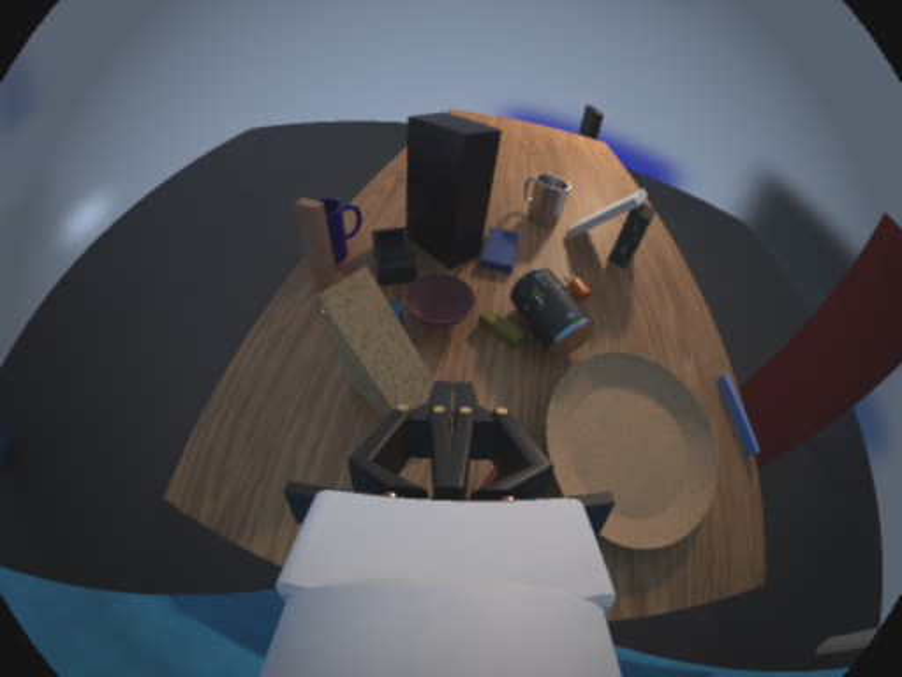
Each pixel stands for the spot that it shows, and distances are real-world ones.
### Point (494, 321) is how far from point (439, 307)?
8.3 cm

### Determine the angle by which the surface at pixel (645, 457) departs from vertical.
90°

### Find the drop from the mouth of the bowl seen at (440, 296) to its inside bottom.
3.8 cm

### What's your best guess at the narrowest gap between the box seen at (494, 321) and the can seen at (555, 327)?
1.1 cm

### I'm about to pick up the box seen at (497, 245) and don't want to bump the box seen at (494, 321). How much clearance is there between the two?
10.8 cm

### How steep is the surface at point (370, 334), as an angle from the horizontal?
46°

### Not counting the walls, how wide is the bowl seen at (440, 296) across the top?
9.0 cm

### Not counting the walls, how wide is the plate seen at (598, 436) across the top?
26.1 cm

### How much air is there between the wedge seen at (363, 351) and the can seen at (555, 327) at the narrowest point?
14.2 cm

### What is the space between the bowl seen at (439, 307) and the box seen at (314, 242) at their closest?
13.4 cm

